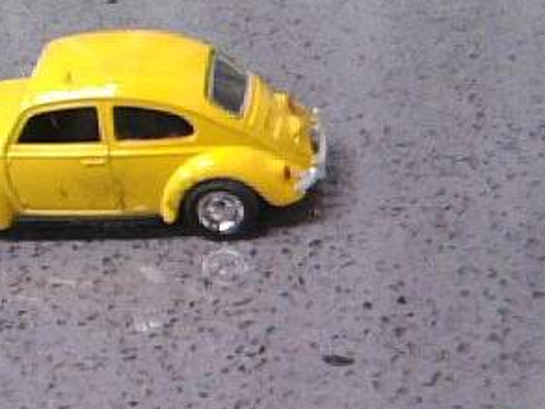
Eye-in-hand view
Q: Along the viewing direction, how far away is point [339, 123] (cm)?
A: 26.6 centimeters
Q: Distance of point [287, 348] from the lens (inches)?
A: 7.5 inches
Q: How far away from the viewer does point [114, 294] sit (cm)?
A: 20.8 centimeters
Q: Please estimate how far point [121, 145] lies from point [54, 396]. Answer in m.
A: 0.063 meters
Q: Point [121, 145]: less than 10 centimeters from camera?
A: no
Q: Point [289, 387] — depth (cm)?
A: 18.1 centimeters
